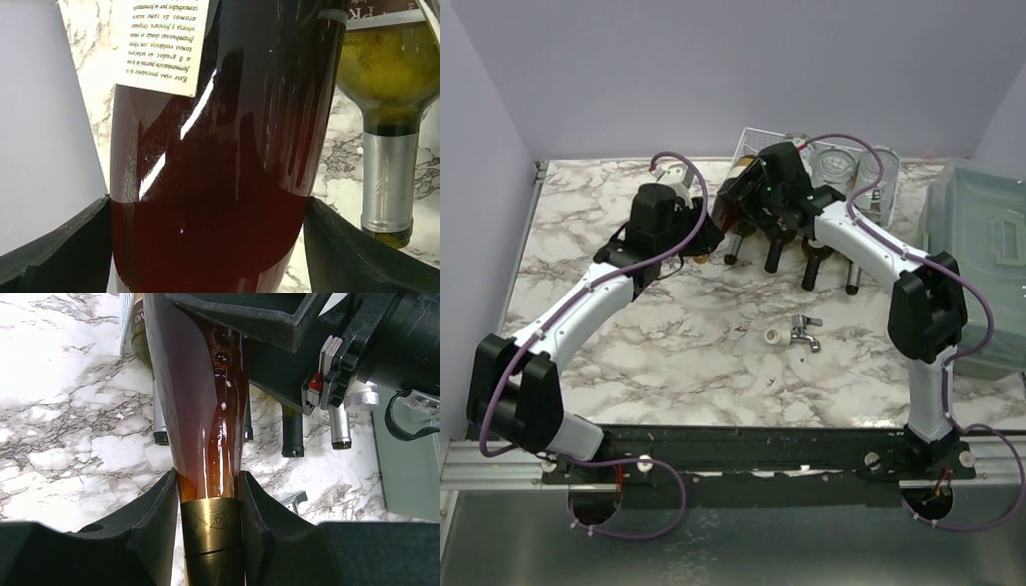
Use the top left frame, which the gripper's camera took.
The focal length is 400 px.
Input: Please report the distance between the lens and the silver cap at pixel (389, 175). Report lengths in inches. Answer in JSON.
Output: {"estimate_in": 8.5}
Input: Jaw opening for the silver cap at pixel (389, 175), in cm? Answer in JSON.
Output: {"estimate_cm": 2.6}
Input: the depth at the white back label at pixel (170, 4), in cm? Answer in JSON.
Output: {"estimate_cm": 10.3}
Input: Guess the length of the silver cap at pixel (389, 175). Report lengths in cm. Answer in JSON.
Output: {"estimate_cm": 5.4}
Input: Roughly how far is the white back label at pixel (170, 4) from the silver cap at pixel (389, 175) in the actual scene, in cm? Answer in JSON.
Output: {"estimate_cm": 16.0}
